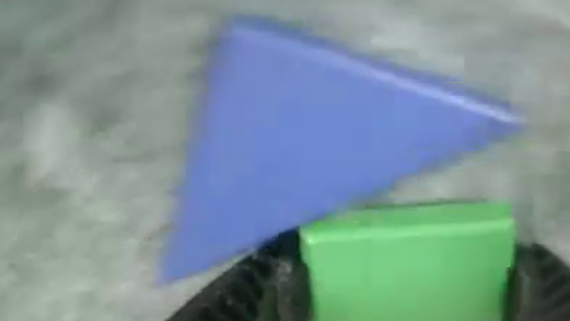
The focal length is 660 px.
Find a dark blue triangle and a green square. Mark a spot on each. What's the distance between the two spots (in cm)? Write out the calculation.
Dark blue triangle: pixel (308, 125), depth ≈ 10.1 cm
Green square: pixel (408, 281), depth ≈ 11.3 cm
Offset in the image plane ≈ 3.1 cm
Depth offset = 11.3 − 10.1 = 1.2 cm
Straight-line distance = √(offset in the image plane² + depth offset²) = √(3.1² + 1.2²) = 3.3 cm
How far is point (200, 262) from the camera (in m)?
0.113
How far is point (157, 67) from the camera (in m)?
0.102
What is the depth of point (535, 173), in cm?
11.3
